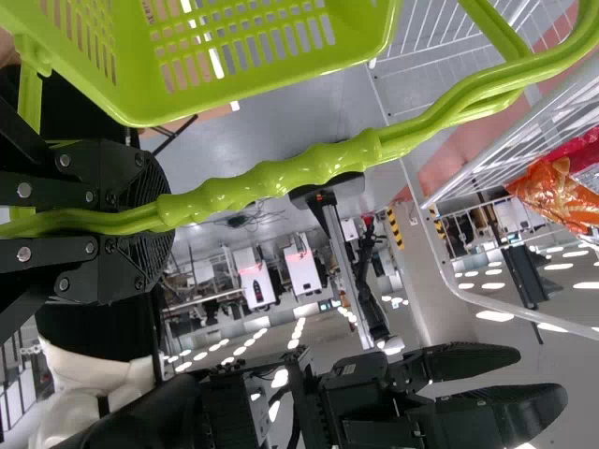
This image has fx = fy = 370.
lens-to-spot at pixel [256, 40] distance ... 12.0 inches
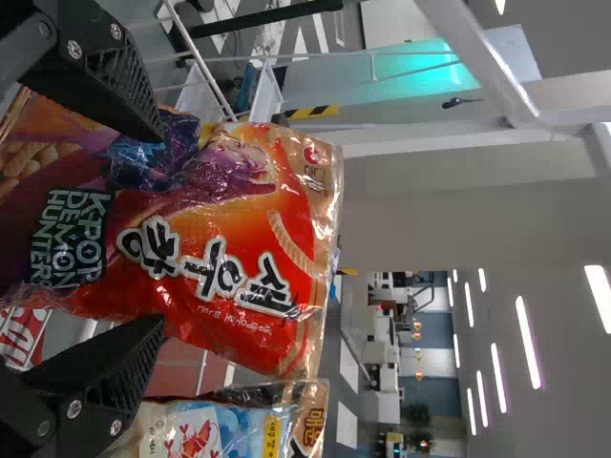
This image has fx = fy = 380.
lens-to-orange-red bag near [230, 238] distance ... 7.3 inches
